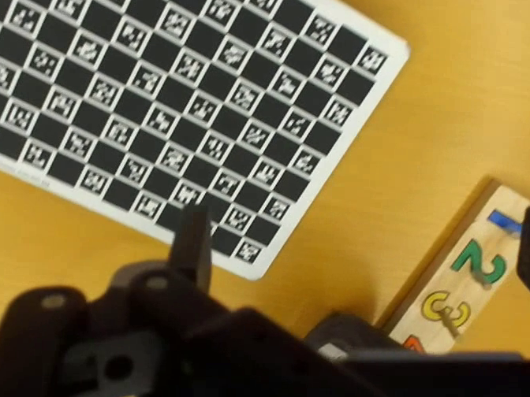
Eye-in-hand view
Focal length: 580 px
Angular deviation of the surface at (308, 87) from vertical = 86 degrees
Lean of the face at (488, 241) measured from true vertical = 89 degrees
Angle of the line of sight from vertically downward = 24 degrees
